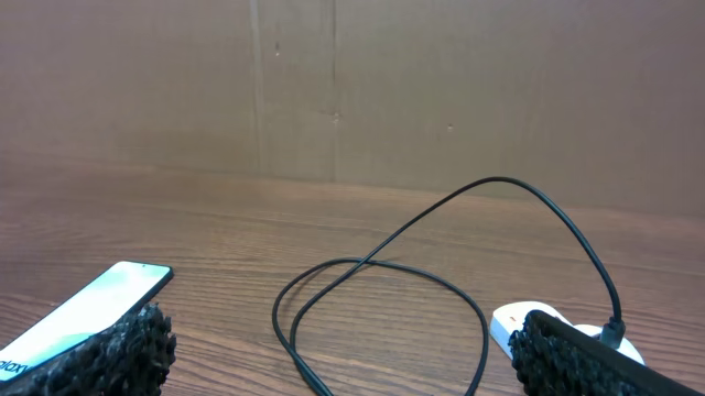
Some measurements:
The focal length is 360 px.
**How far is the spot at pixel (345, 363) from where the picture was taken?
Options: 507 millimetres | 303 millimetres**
303 millimetres

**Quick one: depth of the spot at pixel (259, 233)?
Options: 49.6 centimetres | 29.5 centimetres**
49.6 centimetres

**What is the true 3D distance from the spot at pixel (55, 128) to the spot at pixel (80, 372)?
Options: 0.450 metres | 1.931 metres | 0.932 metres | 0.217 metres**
0.932 metres

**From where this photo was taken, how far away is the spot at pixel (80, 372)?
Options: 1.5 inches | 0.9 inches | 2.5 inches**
2.5 inches

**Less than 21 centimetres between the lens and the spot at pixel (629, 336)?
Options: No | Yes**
No

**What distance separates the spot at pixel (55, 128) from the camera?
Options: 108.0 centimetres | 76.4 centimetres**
76.4 centimetres

